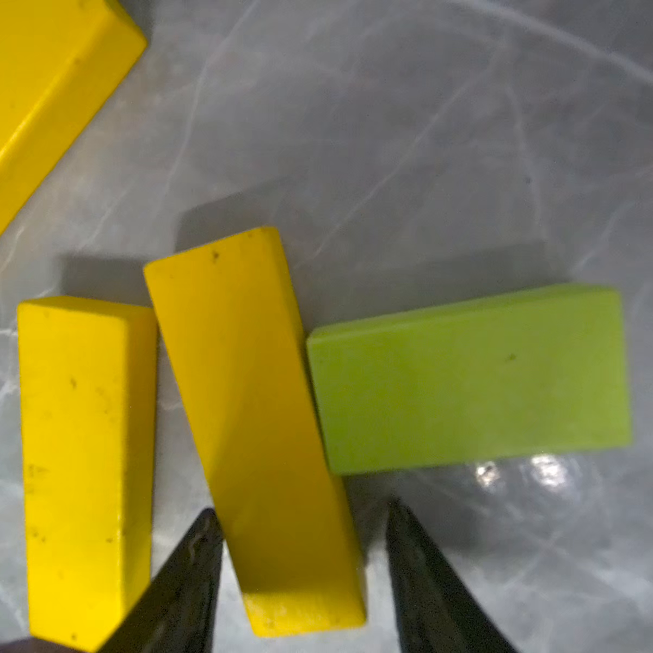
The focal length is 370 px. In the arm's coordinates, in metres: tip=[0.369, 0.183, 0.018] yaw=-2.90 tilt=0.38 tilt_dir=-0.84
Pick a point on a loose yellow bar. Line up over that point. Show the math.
Loose yellow bar: at (253, 425)
Spot straight below the gripper: (293, 528)
Gap right in the picture ≈ -0.007 m
Gap up in the picture ≈ 0.030 m
Picture right, in the arm's axes = (cos(yaw), sin(yaw)) = (cos(-2.90), sin(-2.90)) = (-0.971, -0.239)
Picture up, in the arm's axes = (-sin(yaw), cos(yaw)) = (0.239, -0.971)
Move = gap right * picture right + gap up * picture up = -0.007 * (-0.971, -0.239) + 0.030 * (0.239, -0.971) = (0.014, -0.027) m
Target = tip + move = (0.369, 0.183) + (0.014, -0.027) = (0.383, 0.156) m
Length of the move = sqrt(0.014^2 + (-0.027)^2) = 0.030 m
Already lined up (within 0.02 m)? 0.030 >= 0.02, so no
